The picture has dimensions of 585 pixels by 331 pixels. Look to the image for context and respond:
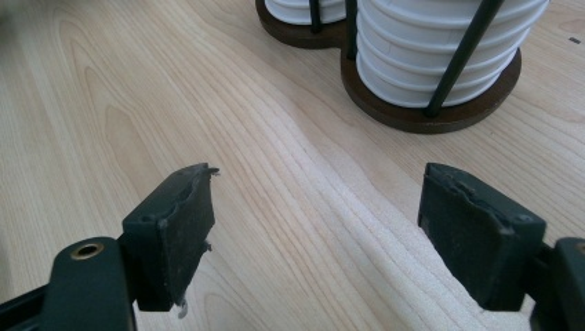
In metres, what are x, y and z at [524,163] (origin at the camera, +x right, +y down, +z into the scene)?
(0.127, -0.001, 0.162)

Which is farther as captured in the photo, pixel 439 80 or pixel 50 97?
pixel 50 97

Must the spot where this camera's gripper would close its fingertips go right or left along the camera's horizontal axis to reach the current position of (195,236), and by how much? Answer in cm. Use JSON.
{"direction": "left", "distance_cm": 3.5}

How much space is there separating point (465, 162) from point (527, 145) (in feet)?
0.114

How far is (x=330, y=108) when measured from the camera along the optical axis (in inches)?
7.85

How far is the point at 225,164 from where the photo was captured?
195 mm

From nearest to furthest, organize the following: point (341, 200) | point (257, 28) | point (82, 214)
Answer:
1. point (341, 200)
2. point (82, 214)
3. point (257, 28)

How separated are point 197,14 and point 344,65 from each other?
6.03 inches

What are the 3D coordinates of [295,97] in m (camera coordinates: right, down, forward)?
(0.003, -0.047, 0.208)

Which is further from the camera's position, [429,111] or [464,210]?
[429,111]

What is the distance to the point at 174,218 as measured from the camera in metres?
0.069

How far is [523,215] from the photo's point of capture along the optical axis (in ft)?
0.213

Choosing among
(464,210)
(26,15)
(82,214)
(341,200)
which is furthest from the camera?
(26,15)

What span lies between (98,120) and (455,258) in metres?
0.256

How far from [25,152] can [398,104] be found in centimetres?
27.8

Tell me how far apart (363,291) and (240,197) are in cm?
8.7

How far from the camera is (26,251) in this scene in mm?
195

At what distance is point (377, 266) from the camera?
153 millimetres

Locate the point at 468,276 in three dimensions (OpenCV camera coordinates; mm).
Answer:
(45, 28, 76)

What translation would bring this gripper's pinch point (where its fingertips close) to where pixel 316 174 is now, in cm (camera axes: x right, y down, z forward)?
(0.6, -0.1, 6.9)

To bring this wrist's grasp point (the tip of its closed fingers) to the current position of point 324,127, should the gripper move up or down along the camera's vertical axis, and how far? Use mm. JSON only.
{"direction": "up", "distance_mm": 31}

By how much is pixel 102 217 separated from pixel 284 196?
12.2 centimetres

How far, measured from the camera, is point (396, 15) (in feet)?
0.425

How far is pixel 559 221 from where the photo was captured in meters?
0.147

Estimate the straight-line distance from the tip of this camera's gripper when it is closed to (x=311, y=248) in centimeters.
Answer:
6.4

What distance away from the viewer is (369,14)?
146mm

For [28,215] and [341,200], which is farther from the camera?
[28,215]
